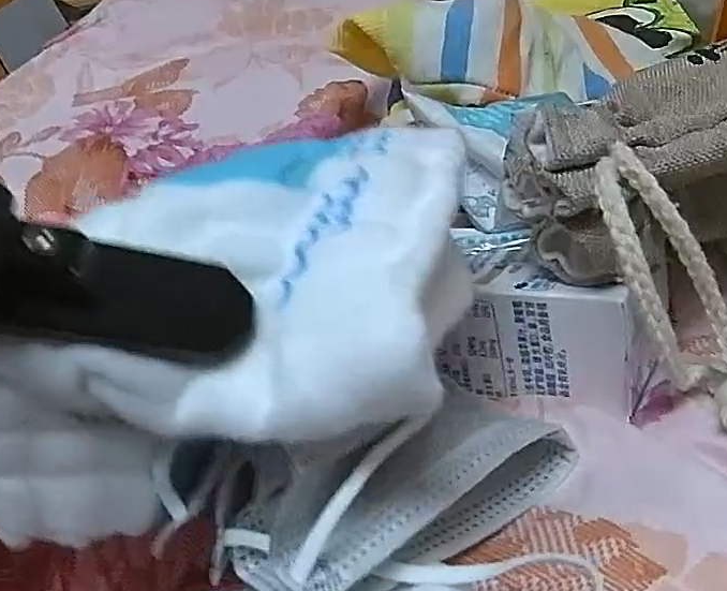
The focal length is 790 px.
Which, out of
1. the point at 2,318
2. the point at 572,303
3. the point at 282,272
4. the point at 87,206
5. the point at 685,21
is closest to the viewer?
the point at 2,318

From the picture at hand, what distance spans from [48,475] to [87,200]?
200 mm

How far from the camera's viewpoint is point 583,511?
0.170 meters

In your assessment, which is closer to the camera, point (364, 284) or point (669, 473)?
point (364, 284)

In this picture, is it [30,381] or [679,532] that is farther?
[679,532]

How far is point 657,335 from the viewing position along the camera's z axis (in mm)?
171

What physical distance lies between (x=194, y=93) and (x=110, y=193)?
3.45 inches

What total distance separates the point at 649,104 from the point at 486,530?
0.115 m

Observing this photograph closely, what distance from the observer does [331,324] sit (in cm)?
13.5

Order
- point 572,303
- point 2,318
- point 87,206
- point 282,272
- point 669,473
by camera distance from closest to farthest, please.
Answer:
1. point 2,318
2. point 282,272
3. point 669,473
4. point 572,303
5. point 87,206

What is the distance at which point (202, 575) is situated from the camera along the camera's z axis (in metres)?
0.187

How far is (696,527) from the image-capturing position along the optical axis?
15.8cm

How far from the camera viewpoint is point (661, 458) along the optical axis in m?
0.177

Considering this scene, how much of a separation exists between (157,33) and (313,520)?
14.54 inches

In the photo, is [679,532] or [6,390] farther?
[679,532]

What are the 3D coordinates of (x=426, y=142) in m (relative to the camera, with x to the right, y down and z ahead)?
(0.013, -0.032, 0.165)

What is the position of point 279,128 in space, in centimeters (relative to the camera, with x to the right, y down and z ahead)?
(-3.7, -7.8, 36.1)

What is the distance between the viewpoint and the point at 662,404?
19.7 centimetres

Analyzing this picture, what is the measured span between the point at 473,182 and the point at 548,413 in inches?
3.57

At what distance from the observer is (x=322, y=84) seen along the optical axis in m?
0.396

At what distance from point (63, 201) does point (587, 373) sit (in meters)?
0.217

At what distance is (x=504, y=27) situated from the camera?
303mm

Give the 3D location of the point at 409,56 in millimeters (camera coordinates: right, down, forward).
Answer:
(20, -97, 310)
